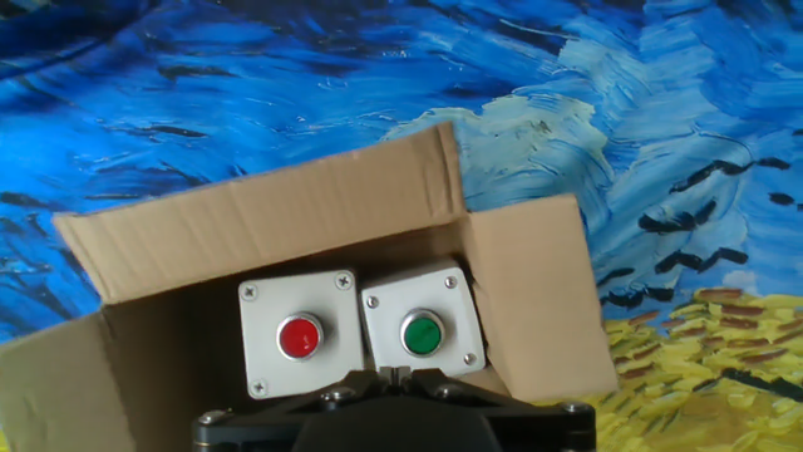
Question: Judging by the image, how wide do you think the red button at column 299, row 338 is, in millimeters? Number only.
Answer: 25

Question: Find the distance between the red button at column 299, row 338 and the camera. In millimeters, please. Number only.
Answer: 349

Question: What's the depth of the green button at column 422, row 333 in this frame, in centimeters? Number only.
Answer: 35.9

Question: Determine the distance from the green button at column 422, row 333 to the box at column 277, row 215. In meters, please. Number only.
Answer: 0.126

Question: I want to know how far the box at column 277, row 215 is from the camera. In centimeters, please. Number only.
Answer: 29.1

